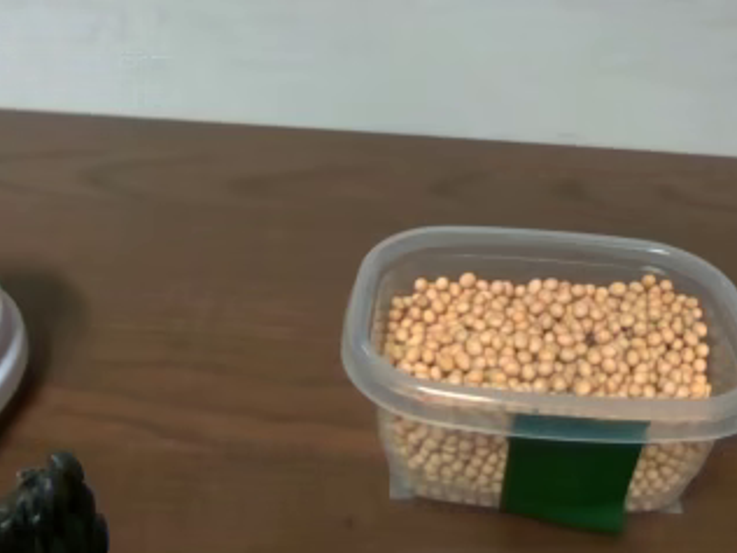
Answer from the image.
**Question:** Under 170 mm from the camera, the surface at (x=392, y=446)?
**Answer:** no

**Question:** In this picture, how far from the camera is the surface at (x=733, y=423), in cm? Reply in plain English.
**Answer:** The surface at (x=733, y=423) is at a depth of 25 cm.

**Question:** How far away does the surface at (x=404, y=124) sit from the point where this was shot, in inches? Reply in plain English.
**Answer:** The range from the camera to the surface at (x=404, y=124) is 24 in.

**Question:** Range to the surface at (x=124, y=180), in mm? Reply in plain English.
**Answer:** Seen from the camera, the surface at (x=124, y=180) lies at a depth of 545 mm.

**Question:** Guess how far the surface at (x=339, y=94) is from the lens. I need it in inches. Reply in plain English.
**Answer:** The distance between the lens and the surface at (x=339, y=94) is 24 in.

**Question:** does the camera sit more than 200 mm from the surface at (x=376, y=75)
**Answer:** yes

